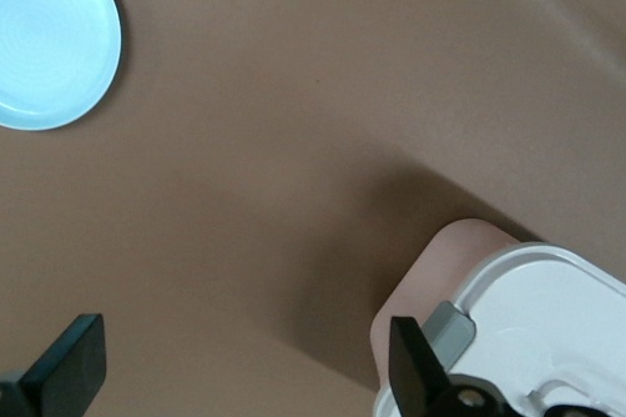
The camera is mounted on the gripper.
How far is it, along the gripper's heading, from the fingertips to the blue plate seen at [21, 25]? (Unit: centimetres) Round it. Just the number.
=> 31
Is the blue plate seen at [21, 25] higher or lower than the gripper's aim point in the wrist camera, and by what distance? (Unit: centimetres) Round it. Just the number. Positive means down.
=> -17
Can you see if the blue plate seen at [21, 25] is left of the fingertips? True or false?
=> True.
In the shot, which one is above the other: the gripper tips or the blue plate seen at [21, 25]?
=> The blue plate seen at [21, 25].
